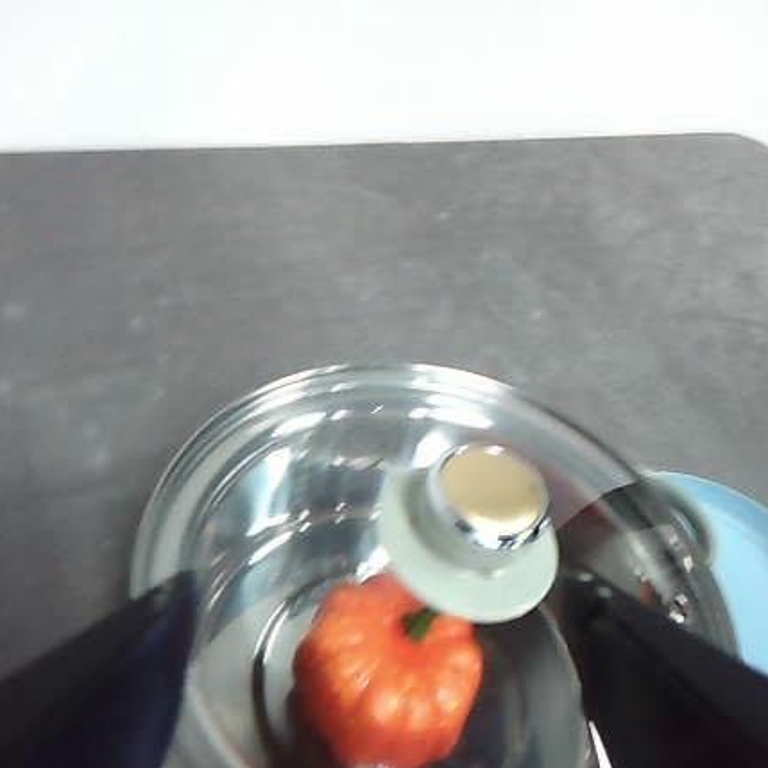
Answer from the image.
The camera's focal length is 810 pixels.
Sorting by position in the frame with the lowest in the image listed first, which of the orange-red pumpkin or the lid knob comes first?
the orange-red pumpkin
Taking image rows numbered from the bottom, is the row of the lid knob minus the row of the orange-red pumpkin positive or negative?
positive
